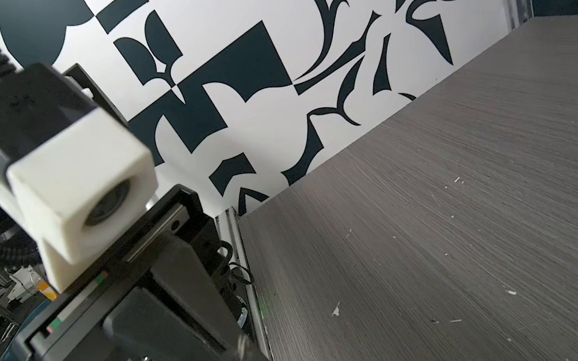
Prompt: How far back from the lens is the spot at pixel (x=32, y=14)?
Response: I'd estimate 19.6 in.

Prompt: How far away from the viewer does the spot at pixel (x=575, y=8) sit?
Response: It's roughly 26.9 in from the lens.

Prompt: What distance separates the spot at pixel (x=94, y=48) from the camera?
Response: It's 21.5 in away.

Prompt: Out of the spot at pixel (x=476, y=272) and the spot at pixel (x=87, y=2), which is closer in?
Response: Going with the spot at pixel (x=476, y=272).

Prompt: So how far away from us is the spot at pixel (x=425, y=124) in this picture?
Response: 24.8 in from the camera.

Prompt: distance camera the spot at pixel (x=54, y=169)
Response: Approximately 2.7 in.

